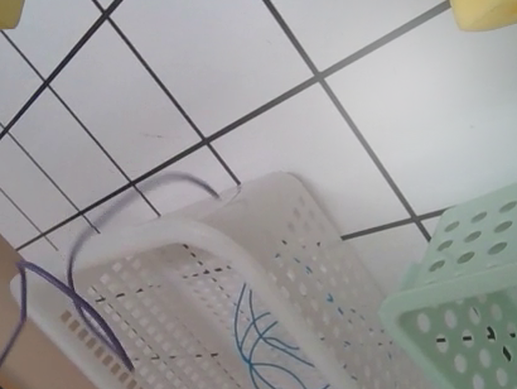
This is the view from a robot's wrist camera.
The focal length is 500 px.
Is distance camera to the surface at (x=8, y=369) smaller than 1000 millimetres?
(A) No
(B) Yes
B
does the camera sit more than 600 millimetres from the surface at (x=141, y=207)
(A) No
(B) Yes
A
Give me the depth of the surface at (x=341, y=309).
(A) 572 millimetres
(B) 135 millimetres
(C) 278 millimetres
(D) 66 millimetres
C
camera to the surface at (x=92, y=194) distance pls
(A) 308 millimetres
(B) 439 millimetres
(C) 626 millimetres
B
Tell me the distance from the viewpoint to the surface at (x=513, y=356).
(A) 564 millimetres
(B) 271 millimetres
B
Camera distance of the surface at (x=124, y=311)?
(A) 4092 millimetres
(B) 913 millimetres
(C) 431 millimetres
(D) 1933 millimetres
C
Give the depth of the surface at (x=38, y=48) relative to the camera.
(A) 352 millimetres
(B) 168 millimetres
A
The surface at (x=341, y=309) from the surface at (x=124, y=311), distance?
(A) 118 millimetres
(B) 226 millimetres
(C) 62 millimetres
B
